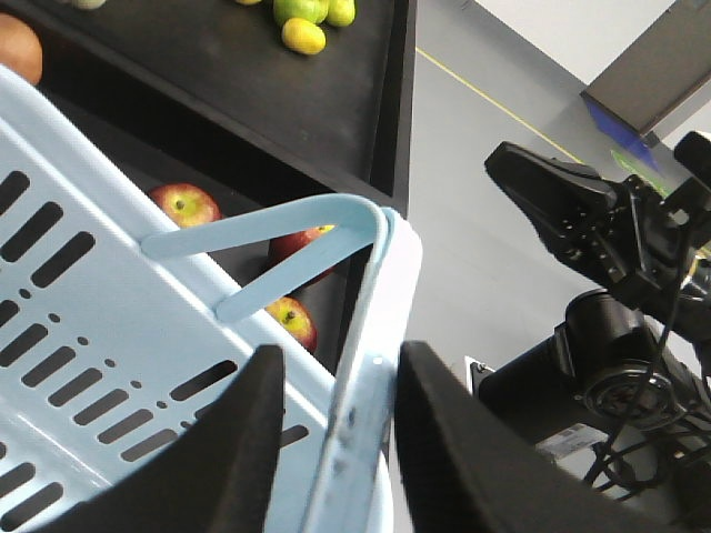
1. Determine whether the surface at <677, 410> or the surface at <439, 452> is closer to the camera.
surface at <439, 452>
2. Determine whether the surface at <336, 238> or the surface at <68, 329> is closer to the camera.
surface at <336, 238>
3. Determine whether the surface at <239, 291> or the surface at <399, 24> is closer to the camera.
surface at <239, 291>
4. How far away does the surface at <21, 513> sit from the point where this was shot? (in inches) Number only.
11.6
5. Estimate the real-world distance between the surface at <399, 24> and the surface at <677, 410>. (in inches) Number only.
38.4
